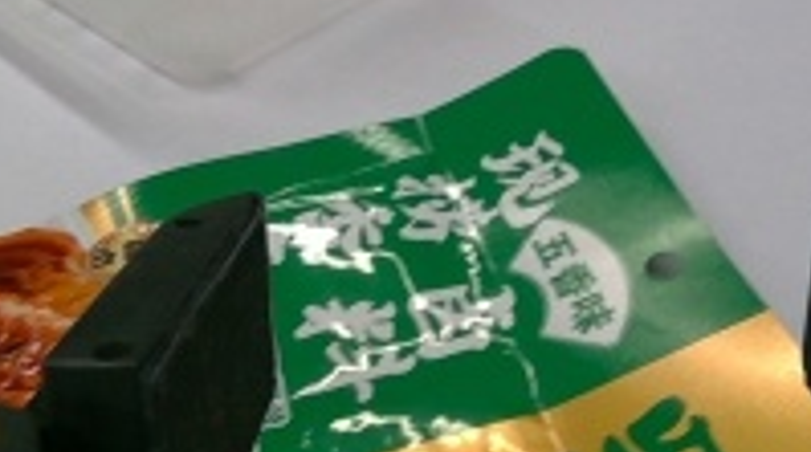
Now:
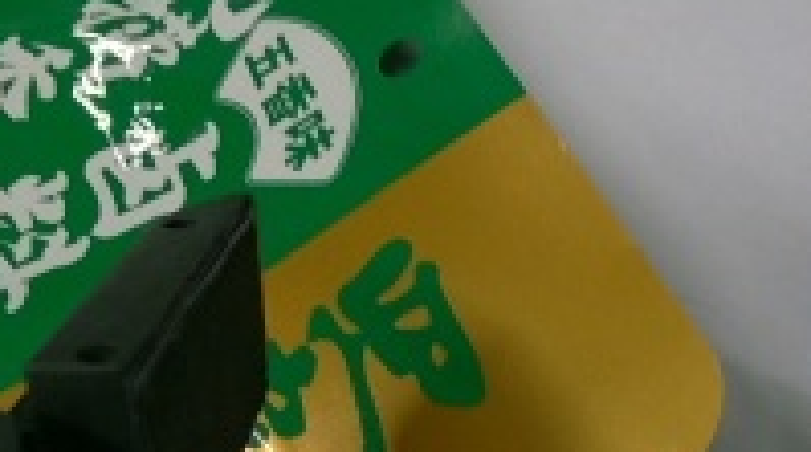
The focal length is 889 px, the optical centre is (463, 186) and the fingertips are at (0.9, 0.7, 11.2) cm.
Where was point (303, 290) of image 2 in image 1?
[597, 421]
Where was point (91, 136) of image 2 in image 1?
[412, 279]
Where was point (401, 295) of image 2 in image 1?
[679, 436]
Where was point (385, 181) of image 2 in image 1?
[659, 353]
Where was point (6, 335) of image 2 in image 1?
[358, 419]
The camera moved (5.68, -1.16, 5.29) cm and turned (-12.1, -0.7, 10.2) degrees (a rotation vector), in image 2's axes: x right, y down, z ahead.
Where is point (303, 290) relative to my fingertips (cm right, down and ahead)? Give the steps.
Same point in image 1: (597, 421)
Lens distortion: small
With the camera's turn undone = (597, 421) rotated by (12.1, 0.7, -10.2) degrees = (626, 202)
Parallax in x = 626 - 303 = 323 px
Pixels from centre = 626 - 463 = 163 px
Depth = (focal length * move right - pixels from centre * move ahead) / parallax = (889 * 5.68 - 163 * 5.29) / 323 = (5049.52 - 862.27) / 323 = 4187.25 / 323 = 13.0 cm
Right of the camera = (x - centre x) * depth / focal length = (303 - 463) * 13.0 / 889 = -2.3 cm
Down from the camera = (y - centre y) * depth / focal length = (290 - 186) * 13.0 / 889 = 1.5 cm
Offset = (right, down, depth) - fingertips = (-2.3, 1.5, 13.0) - (0.9, 0.7, 11.2) = (-3.2, 0.8, 1.8) cm
Between the fingers? maybe
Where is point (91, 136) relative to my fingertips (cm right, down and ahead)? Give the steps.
Same point in image 1: (412, 279)
Lens distortion: small
With the camera's turn undone = (412, 279) rotated by (12.1, 0.7, -10.2) degrees = (423, 98)
Parallax in x = 423 - 91 = 332 px
Pixels from centre = 423 - 463 = -40 px
Depth = (focal length * move right - pixels from centre * move ahead) / parallax = (889 * 5.68 - (-40) * 5.29) / 332 = (5049.52 - (-211.6)) / 332 = 5261.12 / 332 = 15.8 cm
Right of the camera = (x - centre x) * depth / focal length = (91 - 463) * 15.8 / 889 = -6.6 cm
Down from the camera = (y - centre y) * depth / focal length = (136 - 186) * 15.8 / 889 = -0.9 cm
Offset = (right, down, depth) - fingertips = (-6.6, -0.9, 15.8) - (0.9, 0.7, 11.2) = (-7.5, -1.6, 4.6) cm
Between the fingers? no
